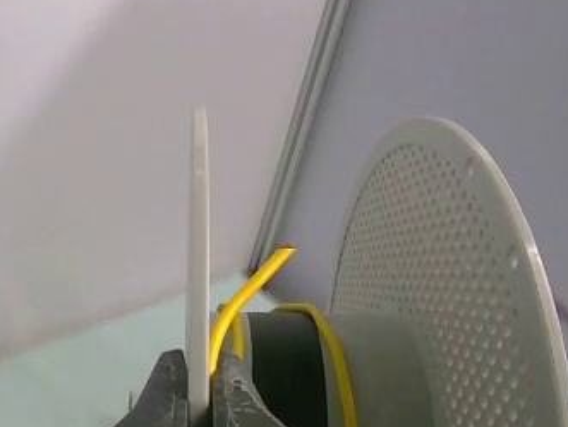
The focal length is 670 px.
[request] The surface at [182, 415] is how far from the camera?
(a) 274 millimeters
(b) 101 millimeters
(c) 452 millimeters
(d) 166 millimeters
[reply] (b)
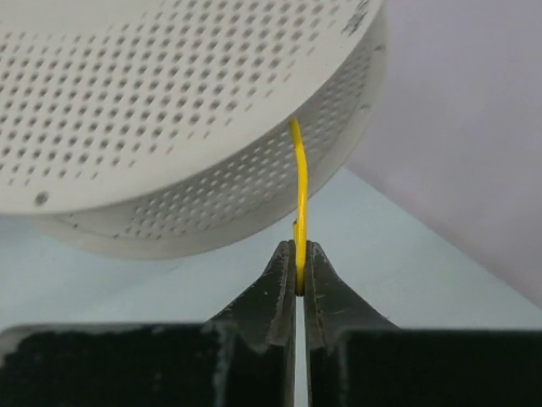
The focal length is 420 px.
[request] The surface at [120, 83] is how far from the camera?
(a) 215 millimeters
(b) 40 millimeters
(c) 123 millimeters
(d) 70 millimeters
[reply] (c)
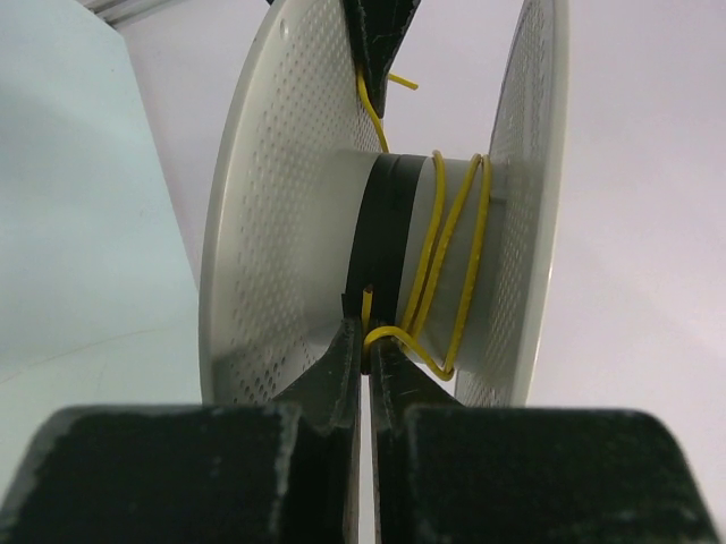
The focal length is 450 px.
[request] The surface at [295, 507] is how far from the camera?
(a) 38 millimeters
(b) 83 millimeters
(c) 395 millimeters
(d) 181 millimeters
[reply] (a)
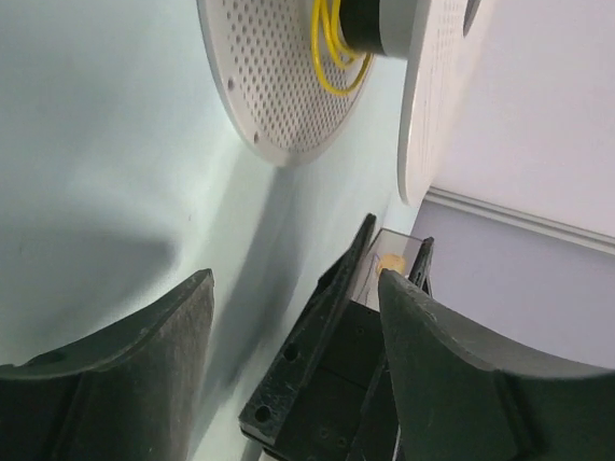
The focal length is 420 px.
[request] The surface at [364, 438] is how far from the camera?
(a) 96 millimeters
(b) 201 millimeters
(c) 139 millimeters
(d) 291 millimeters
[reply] (b)
